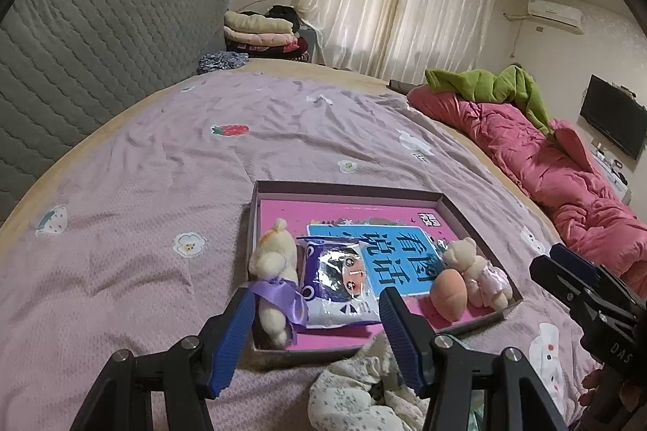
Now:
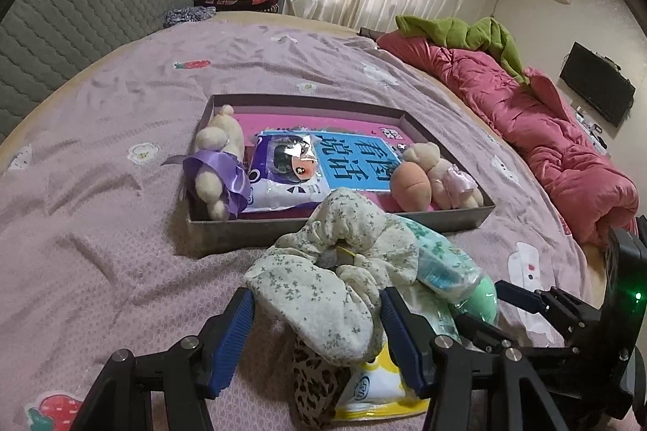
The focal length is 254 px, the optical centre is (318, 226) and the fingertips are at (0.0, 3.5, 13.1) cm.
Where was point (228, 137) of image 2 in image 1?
[285, 260]
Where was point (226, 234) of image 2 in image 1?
[287, 359]
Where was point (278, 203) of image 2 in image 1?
[331, 321]
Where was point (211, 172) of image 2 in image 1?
[276, 309]
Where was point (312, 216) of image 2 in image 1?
[366, 346]
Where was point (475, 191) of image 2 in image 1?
[506, 289]
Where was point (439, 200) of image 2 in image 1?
[473, 300]
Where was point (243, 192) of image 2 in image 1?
[303, 321]
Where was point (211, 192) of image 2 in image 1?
[277, 328]
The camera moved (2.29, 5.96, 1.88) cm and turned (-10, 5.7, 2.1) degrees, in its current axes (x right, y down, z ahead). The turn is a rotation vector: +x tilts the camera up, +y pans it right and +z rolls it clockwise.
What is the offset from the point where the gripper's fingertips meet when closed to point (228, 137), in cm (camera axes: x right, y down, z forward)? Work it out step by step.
Same point in image 1: (285, 260)
Lens distortion: too large to triangulate
Depth ≈ 17.0 cm
Right of the camera ≈ -6.6 cm
Down from the camera ≈ -6.6 cm
Offset = (right, down, depth) - fingertips = (-6.6, -6.6, 17.0) - (0.0, 3.5, 13.1) = (-6.6, -10.1, 3.9) cm
Is that point where the fingertips would close? no
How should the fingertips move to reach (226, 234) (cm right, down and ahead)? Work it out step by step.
Same point in image 1: (287, 359)
Lens distortion: too large to triangulate
Depth ≈ 15.3 cm
Right of the camera ≈ -5.8 cm
Down from the camera ≈ 0.5 cm
Offset = (right, down, depth) - fingertips = (-5.8, 0.5, 15.3) - (0.0, 3.5, 13.1) = (-5.8, -3.0, 2.2) cm
Is that point where the fingertips would close? no
